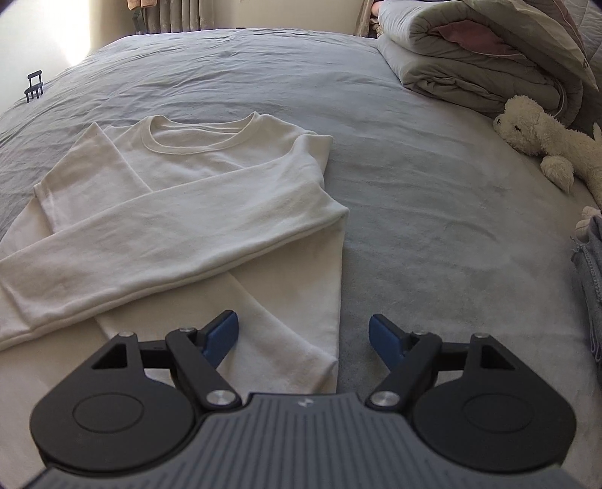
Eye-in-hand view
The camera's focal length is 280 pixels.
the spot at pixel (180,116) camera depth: 34.2 centimetres
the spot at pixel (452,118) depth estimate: 41.6 centimetres
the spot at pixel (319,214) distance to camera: 19.2 centimetres
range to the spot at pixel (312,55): 64.0 centimetres
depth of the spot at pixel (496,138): 39.3 centimetres
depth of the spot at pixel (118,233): 18.2 centimetres
